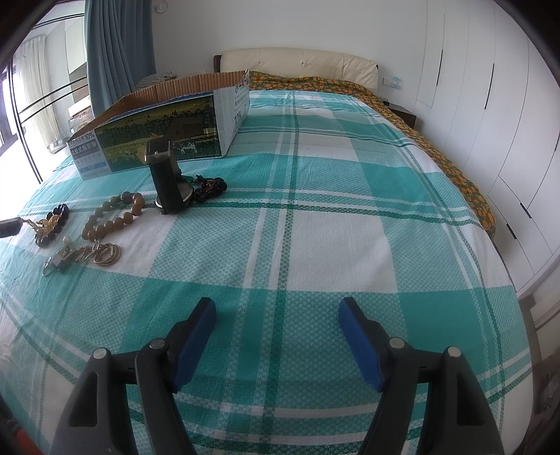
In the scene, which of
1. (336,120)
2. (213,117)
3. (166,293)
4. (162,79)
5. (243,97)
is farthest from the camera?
(162,79)

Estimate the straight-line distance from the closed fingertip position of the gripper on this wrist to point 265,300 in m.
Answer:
0.010

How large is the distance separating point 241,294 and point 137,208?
13.5cm

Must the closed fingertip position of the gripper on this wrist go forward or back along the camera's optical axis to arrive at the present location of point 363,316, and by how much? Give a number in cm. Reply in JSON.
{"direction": "back", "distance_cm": 3.9}

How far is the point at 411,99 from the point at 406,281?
2.867 meters

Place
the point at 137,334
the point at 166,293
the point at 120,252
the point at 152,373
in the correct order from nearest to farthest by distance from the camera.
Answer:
the point at 152,373 < the point at 137,334 < the point at 166,293 < the point at 120,252

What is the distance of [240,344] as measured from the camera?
0.345 ft

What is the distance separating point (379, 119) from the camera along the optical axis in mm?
370

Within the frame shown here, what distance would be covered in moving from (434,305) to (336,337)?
2.97 inches

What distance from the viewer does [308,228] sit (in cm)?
16.1

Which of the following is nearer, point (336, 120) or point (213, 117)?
point (213, 117)

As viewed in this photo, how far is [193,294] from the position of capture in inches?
4.93

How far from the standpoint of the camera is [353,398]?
3.27 inches

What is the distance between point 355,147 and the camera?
25.9cm

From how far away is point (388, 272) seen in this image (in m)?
0.133

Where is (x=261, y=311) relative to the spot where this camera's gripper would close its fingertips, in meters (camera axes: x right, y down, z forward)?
(-0.009, 0.003, -0.011)

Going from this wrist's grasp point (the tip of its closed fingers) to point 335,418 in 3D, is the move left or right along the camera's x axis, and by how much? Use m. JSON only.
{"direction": "right", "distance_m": 0.028}

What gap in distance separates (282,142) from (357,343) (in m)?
0.254

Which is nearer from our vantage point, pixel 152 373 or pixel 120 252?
pixel 152 373

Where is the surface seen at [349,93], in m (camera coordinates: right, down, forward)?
(0.695, -1.396, 1.588)

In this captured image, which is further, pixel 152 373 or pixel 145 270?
pixel 145 270

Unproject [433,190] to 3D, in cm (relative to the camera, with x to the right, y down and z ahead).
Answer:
(18.6, -6.1, 19.9)

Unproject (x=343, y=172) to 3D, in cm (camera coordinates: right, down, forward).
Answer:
(7.2, -7.5, 21.4)

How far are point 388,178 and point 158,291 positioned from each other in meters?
0.245

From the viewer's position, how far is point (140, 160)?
0.232 metres

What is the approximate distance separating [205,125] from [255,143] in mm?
76

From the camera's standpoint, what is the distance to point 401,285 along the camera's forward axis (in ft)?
0.412
